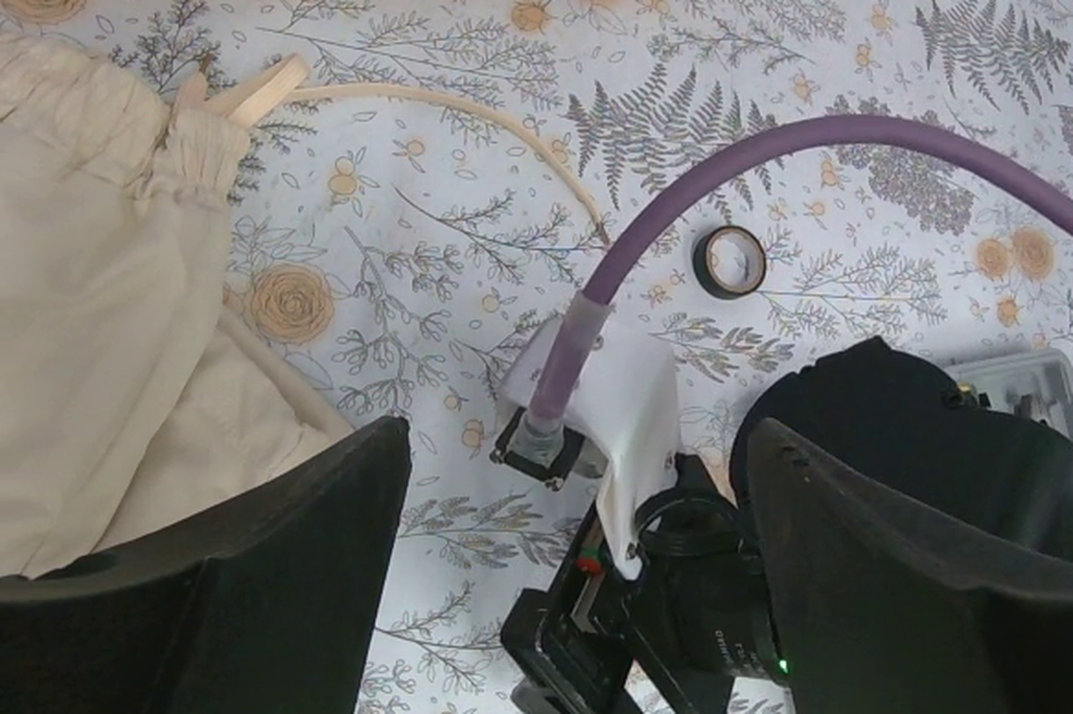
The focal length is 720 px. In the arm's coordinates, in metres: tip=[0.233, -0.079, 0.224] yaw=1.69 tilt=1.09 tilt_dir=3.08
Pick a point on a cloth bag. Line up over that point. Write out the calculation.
Cloth bag: pixel (149, 409)
Spot straight below the gripper: (507, 445)
Offset right in the image ≈ -0.117 m
Offset up in the image ≈ 0.016 m
Image right, in the arm's axes = (cos(yaw), sin(yaw)) = (cos(1.69), sin(1.69)) = (-0.119, 0.993)
Image up, in the arm's axes = (-sin(yaw), cos(yaw)) = (-0.993, -0.119)
Move = offset right · image right + offset up · image up = -0.117 · (-0.119, 0.993) + 0.016 · (-0.993, -0.119) = (-0.002, -0.118) m
Target = tip + move = (0.233, -0.079) + (-0.002, -0.118) = (0.231, -0.197) m
Length of the move = √((-0.002)² + (-0.118)²) = 0.118 m
Lined up before moving (within 0.02 m)? 0.118 ≥ 0.02, so no
